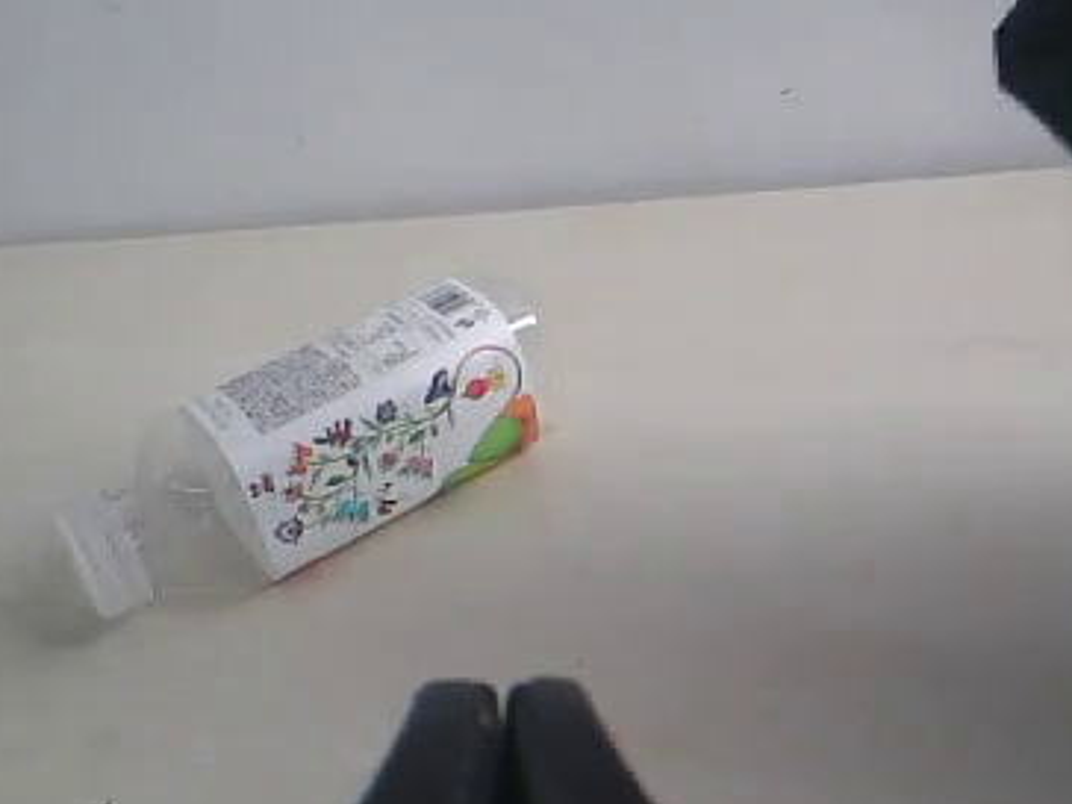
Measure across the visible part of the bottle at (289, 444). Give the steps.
Actual span ≈ 7.2 cm
Opposite edges: (251, 368), (342, 550)
Span in pixels = √((342 - 251)² + (550 - 368)²) = 203 px
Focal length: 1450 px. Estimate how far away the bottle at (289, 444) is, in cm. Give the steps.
Depth = focal length × actual span / span in pixels = 1450 × 7.2 / 203 = 51.4 cm
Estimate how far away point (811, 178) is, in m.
0.70
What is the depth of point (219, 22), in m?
0.73
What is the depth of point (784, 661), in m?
0.43
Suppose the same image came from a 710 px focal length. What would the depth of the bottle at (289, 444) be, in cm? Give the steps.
Depth = focal length × actual span / span in pixels = 710 × 7.2 / 203 = 25.2 cm
